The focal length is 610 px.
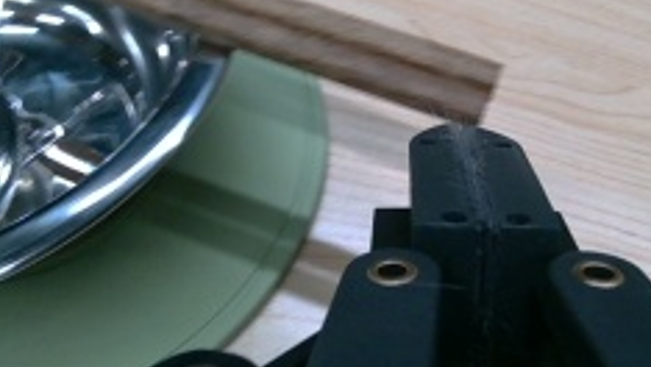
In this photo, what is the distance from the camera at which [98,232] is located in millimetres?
153

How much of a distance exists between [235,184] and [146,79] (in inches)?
1.44

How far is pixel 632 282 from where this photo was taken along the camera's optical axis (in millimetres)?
68

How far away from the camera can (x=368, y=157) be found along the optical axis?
172 mm

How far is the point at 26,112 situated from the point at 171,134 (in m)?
0.08

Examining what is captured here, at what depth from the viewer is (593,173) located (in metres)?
0.17

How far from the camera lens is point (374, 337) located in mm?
63

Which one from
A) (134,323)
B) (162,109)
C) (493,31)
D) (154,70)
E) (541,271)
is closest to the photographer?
(541,271)

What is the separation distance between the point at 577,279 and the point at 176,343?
0.317 ft

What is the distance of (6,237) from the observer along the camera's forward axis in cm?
10.1

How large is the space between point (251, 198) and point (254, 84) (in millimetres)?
38

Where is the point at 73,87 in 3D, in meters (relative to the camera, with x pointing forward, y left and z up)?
(0.173, 0.067, 0.026)

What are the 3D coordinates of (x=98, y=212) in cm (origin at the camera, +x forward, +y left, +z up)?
(10.4, 3.6, -0.5)

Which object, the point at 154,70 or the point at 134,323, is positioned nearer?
the point at 134,323

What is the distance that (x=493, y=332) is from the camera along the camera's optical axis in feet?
0.26

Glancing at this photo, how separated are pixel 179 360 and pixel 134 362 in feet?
0.26

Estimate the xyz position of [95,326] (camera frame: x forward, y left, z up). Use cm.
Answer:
(14.2, 5.0, -3.1)

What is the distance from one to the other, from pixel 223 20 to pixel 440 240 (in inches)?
2.63

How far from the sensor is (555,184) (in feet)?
0.55

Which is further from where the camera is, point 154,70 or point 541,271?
point 154,70

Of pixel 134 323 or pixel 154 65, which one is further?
pixel 154 65

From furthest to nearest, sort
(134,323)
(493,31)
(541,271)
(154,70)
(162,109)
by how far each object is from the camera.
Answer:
(493,31) → (154,70) → (134,323) → (162,109) → (541,271)

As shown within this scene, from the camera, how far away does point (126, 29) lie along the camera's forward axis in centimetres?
16.7
